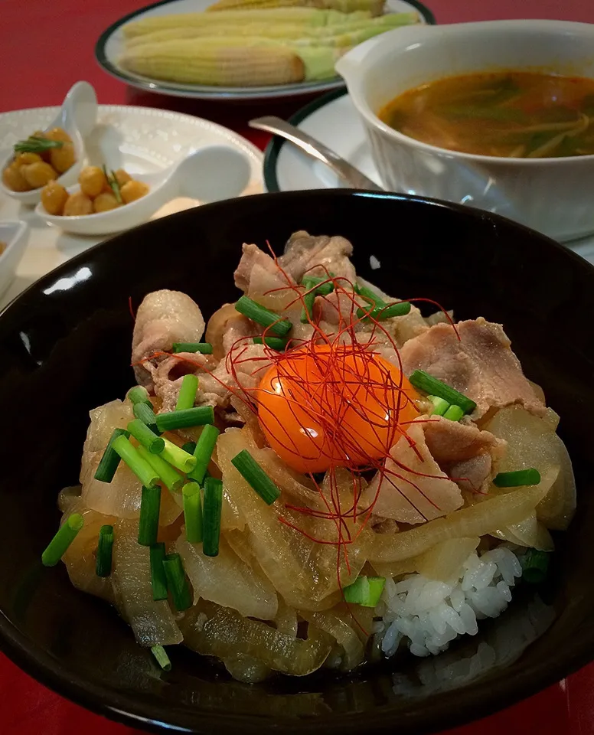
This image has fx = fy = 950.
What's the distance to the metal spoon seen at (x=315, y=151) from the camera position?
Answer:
15 inches
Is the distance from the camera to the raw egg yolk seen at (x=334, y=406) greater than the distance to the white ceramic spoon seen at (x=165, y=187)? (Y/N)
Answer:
N
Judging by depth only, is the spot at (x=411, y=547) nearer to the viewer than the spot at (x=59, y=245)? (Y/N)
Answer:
Y
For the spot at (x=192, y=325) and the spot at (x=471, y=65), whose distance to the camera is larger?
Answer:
the spot at (x=471, y=65)
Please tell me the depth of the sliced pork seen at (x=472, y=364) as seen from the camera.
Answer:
11 inches
